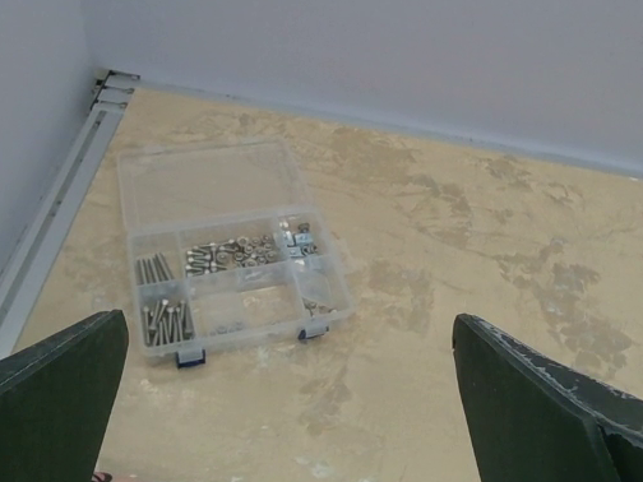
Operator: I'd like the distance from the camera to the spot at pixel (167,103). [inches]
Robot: 27.8 in
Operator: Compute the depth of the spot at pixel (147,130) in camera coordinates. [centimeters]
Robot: 67.5 cm
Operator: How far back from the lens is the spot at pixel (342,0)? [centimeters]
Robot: 63.5 cm
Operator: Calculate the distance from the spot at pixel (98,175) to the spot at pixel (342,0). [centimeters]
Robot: 34.6 cm
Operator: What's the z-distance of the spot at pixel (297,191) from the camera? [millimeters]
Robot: 649 mm
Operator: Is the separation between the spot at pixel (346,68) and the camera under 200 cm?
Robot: yes
